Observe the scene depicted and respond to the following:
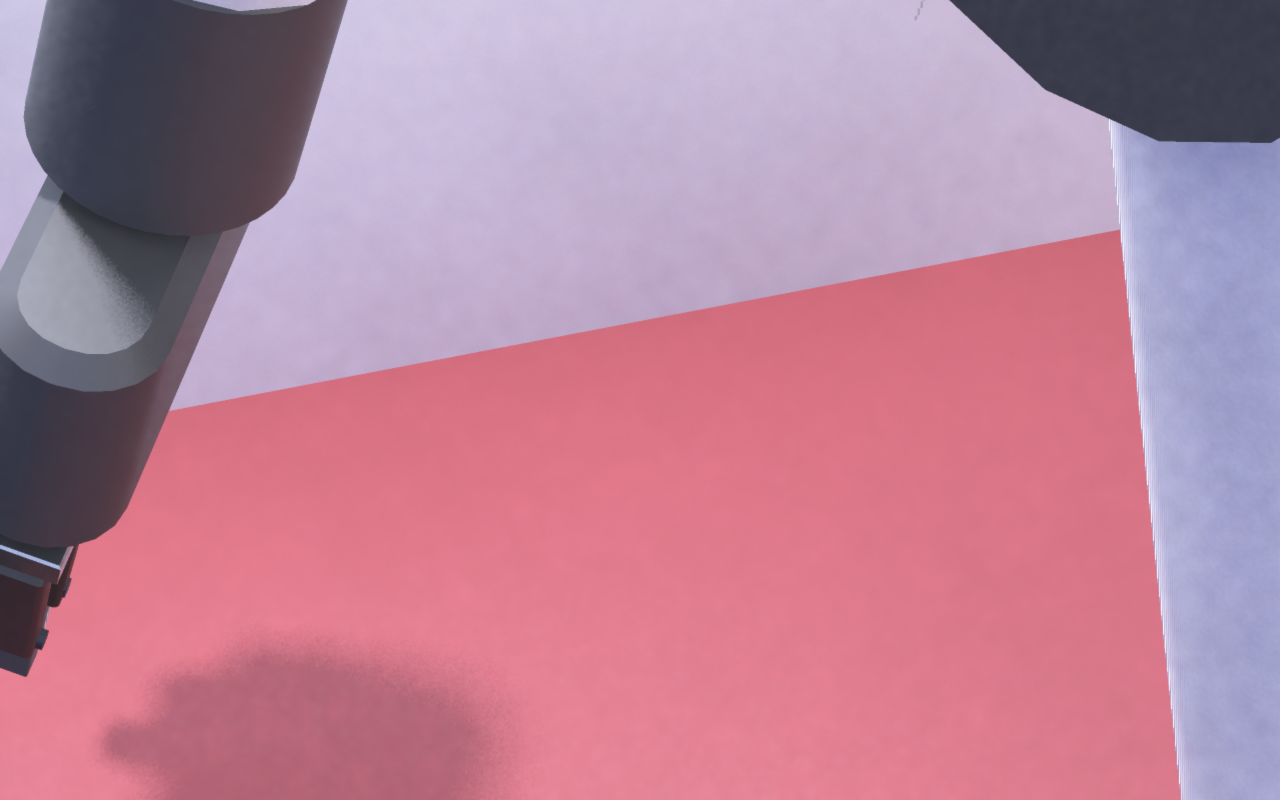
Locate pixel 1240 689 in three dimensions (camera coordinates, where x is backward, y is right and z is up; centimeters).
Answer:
(-52.1, 8.7, -4.2)

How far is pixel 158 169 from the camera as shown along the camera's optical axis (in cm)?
68.1

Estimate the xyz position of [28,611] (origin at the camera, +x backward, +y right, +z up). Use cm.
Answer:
(-74.2, -12.6, -4.4)

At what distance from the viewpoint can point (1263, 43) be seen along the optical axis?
1.410 feet

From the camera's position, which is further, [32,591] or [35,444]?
[32,591]

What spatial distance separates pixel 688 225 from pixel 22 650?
281 millimetres

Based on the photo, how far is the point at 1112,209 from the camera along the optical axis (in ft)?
3.322

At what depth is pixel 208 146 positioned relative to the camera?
0.677 m

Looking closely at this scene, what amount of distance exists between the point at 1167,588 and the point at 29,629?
30.0 centimetres

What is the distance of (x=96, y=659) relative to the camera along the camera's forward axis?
91.0cm

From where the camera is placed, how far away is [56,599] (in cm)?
76.9

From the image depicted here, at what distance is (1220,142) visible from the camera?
1.516 ft

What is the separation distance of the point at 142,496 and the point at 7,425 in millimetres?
267

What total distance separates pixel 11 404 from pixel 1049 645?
319mm

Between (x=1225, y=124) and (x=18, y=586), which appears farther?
(x=18, y=586)

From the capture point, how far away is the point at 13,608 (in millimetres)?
743

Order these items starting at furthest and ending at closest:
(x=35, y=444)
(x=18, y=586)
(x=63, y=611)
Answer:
1. (x=63, y=611)
2. (x=18, y=586)
3. (x=35, y=444)

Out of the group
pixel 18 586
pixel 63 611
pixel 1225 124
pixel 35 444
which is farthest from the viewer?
pixel 63 611

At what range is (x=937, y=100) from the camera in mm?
970

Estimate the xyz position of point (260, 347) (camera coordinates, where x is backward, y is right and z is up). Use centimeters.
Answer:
(-96.9, -10.2, 1.4)

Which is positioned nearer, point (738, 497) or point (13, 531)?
point (13, 531)

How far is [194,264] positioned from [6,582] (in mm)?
84

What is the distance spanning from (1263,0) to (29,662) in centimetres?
43.1
